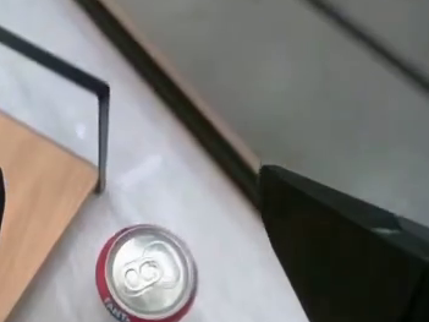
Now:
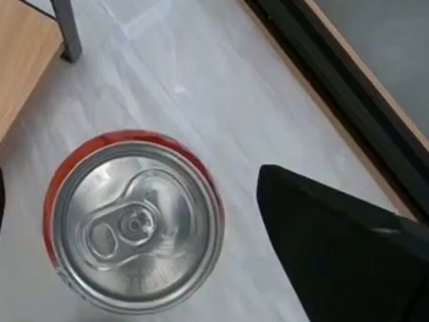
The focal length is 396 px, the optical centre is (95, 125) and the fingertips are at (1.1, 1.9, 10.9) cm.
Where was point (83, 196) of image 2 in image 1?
[119, 258]
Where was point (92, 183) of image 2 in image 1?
[122, 252]
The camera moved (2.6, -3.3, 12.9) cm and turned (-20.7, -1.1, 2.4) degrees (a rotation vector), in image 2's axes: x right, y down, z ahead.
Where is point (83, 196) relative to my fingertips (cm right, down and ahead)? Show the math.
Match in image 1: (119, 258)
Lens distortion: small
Corrected for the turn = (119, 258) rotated by (20.7, 1.1, -2.4) degrees = (128, 109)
Disparity in y = 109 - 196 = -87 px
Pixels from centre = 109 - 125 = -16 px
Depth = (focal length · move down - pixels from centre · move ahead) / disparity = (396 · (-3.3) - (-16) · 12.9) / (-87) = (-1306.8 - (-206.4)) / (-87) = -1100.4 / (-87) = 12.6 cm
Right of the camera = (x - centre x) · depth / focal length = (83 - 95) · 12.6 / 396 = -0.4 cm
Down from the camera = (y - centre y) · depth / focal length = (196 - 125) · 12.6 / 396 = 2.3 cm
Offset = (right, down, depth) - fingertips = (-0.4, 2.3, 12.6) - (1.1, 1.9, 10.9) = (-1.5, 0.4, 1.7) cm
Between the fingers? maybe
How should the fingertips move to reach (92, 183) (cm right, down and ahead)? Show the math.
Match in image 1: (122, 252)
Lens distortion: small
Corrected for the turn = (122, 252) rotated by (20.7, 1.1, -2.4) degrees = (130, 104)
Disparity in y = 104 - 183 = -79 px
Pixels from centre = 104 - 125 = -21 px
Depth = (focal length · move down - pixels from centre · move ahead) / disparity = (396 · (-3.3) - (-21) · 12.9) / (-79) = (-1306.8 - (-270.9)) / (-79) = -1035.9 / (-79) = 13.1 cm
Right of the camera = (x - centre x) · depth / focal length = (92 - 95) · 13.1 / 396 = -0.1 cm
Down from the camera = (y - centre y) · depth / focal length = (183 - 125) · 13.1 / 396 = 1.9 cm
Offset = (right, down, depth) - fingertips = (-0.1, 1.9, 13.1) - (1.1, 1.9, 10.9) = (-1.2, 0.0, 2.2) cm
Between the fingers? no
